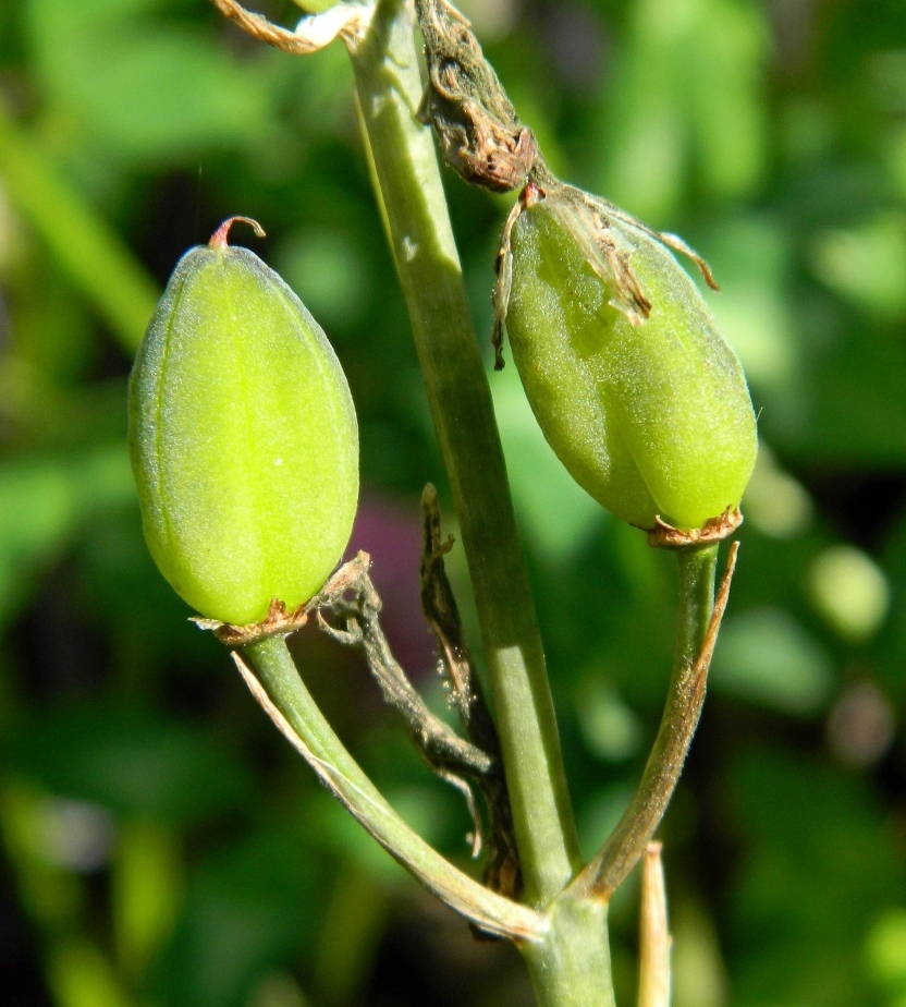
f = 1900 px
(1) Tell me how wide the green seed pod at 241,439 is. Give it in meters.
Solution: 0.009
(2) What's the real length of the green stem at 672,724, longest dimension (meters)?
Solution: 0.015
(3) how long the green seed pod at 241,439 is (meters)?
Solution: 0.016
